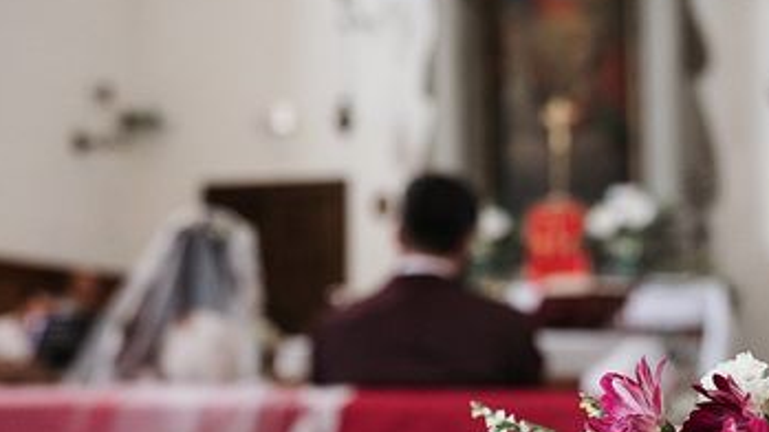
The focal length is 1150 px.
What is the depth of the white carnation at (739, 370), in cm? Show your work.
Edges: (704, 387), (762, 361)
True span ≈ 5.2 cm
Span in pixels = sqrt((762 - 704)^2 + (387 - 361)^2) = 64 px
Distance from the camera = focal length * true span / span in pixels = 1150 * 5.2 / 64 = 93.4 cm
